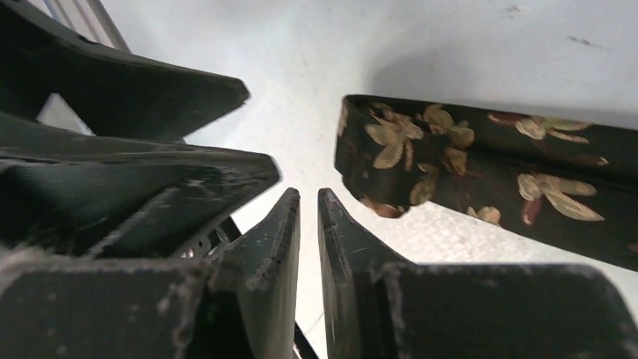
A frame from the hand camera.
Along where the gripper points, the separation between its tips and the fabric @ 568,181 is 1.0cm.
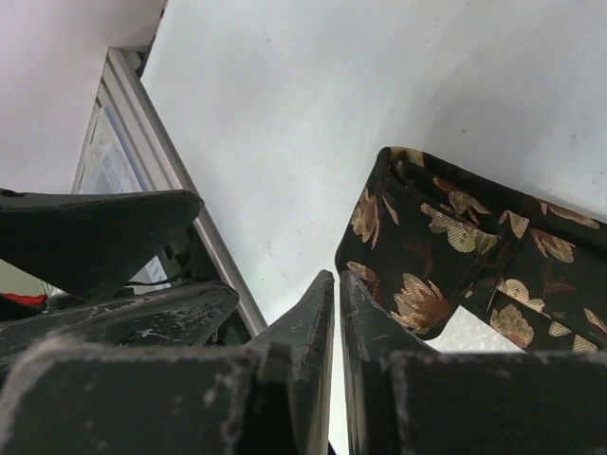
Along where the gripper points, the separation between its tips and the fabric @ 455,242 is 0.8cm.
